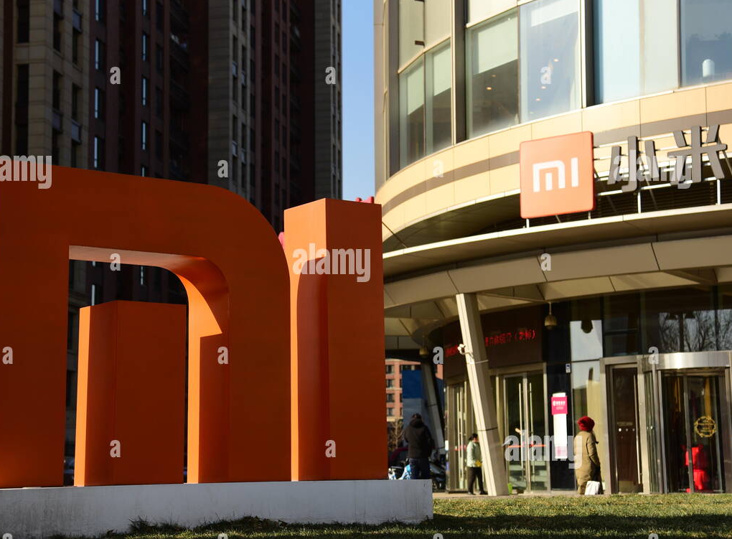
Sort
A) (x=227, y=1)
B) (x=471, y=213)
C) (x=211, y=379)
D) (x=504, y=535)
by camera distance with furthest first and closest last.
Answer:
(x=227, y=1)
(x=471, y=213)
(x=211, y=379)
(x=504, y=535)

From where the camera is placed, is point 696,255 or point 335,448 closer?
point 335,448

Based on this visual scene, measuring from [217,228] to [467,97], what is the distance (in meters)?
13.0

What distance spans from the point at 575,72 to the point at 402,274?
21.0ft

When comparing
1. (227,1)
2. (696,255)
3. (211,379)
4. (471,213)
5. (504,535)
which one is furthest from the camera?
(227,1)

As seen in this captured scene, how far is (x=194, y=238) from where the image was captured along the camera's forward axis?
1402cm

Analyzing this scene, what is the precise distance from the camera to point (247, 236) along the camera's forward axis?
14.5 meters

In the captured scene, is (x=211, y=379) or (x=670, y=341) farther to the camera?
(x=670, y=341)

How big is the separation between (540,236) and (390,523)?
9.61 metres

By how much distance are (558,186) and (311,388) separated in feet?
30.3

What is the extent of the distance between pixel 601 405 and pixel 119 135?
43757 mm

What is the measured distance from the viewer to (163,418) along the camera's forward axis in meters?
14.1

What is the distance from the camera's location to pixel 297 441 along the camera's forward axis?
1478 cm

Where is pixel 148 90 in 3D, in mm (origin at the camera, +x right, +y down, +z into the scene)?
(-13277, -10927, 66524)

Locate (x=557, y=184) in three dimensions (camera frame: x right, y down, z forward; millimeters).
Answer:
(3883, -1727, 22245)

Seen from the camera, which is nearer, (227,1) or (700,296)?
(700,296)

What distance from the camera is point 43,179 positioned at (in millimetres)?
12891

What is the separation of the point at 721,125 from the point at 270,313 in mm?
11295

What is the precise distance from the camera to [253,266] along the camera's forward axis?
14450 mm

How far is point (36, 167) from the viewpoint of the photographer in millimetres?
13249

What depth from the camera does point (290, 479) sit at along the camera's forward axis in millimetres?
14155

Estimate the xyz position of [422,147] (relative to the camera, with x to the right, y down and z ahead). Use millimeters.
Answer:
(1408, -3054, 27438)

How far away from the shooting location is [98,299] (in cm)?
5768
